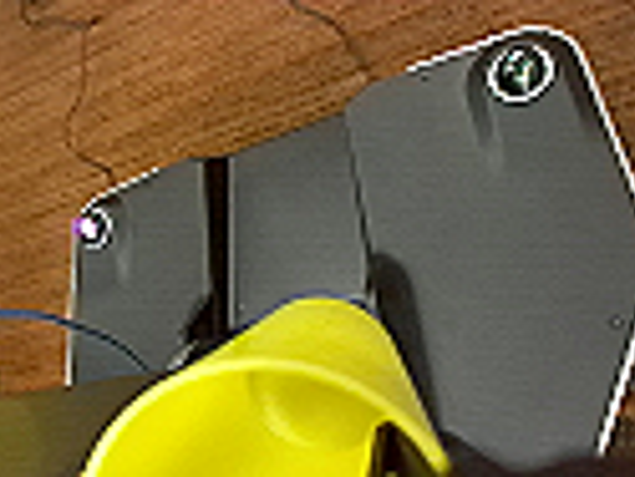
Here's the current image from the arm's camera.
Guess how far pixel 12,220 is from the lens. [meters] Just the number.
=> 1.001
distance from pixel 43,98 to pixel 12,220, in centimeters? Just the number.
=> 26.6
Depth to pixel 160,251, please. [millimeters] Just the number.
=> 582
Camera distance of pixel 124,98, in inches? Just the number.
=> 37.2
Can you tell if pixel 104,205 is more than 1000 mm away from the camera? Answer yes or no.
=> No
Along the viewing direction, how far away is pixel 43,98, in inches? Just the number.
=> 38.9
